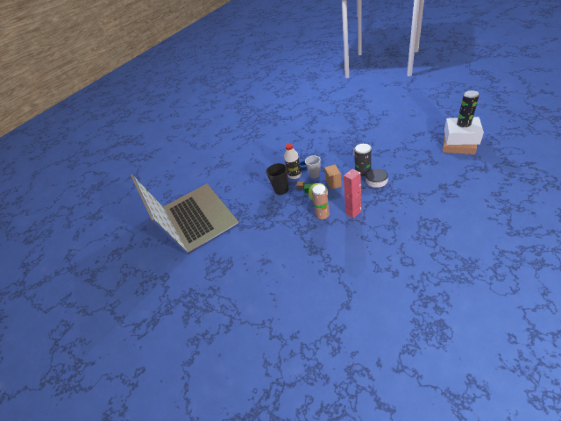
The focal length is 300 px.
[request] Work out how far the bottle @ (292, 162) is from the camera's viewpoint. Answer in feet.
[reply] 4.2 ft
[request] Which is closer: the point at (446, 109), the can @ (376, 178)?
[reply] The can @ (376, 178)
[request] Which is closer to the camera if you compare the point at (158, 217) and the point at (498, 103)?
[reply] The point at (158, 217)
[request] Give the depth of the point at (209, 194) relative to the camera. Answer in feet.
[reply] 4.5 ft
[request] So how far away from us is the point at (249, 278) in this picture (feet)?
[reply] 3.4 ft
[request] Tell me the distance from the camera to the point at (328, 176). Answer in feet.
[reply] 4.0 ft
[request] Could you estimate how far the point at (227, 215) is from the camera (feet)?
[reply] 4.1 ft
